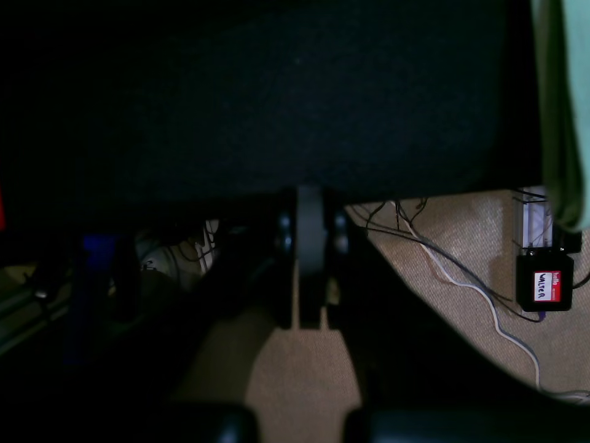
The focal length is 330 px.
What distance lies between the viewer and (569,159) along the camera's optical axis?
0.091 m

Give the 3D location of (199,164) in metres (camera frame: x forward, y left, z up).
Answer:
(0.131, 0.037, 0.022)

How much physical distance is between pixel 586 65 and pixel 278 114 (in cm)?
9.0

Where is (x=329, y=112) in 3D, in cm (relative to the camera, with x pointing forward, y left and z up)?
(11.4, -1.2, 3.7)

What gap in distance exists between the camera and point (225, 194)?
13.2cm

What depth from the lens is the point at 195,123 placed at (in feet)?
0.417

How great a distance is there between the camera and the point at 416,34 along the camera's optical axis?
0.101 meters

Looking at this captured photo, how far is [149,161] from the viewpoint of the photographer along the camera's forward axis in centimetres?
13.6

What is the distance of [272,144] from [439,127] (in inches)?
2.25

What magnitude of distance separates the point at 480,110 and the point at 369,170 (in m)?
0.039

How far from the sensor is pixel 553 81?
91 millimetres

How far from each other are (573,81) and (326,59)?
70 millimetres

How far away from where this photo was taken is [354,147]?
116 mm

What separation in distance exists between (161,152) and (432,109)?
10.1 centimetres

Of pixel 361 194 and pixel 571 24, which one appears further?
pixel 361 194

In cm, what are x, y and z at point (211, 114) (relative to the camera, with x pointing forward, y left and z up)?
(12.5, 3.1, 4.0)

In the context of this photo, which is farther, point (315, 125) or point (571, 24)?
point (315, 125)

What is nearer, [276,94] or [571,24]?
[571,24]

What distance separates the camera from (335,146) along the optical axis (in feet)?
0.384

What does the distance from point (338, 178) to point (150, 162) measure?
0.076 meters

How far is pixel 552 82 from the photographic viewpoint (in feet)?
0.298
